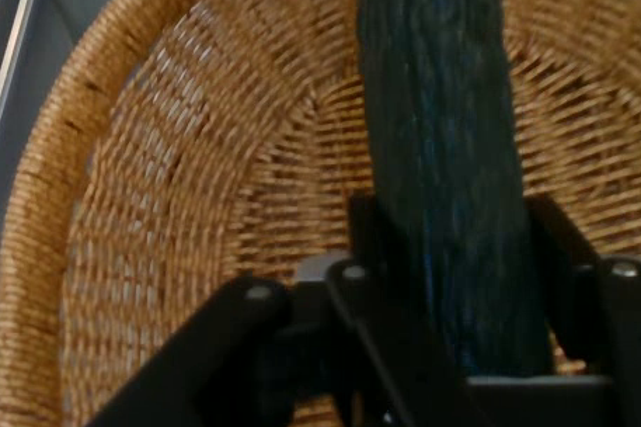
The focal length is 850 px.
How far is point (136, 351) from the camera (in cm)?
28.1
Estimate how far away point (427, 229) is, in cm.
15.5
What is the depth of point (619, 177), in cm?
28.5
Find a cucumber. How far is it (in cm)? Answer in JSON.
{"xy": [438, 82], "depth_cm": 15.7}
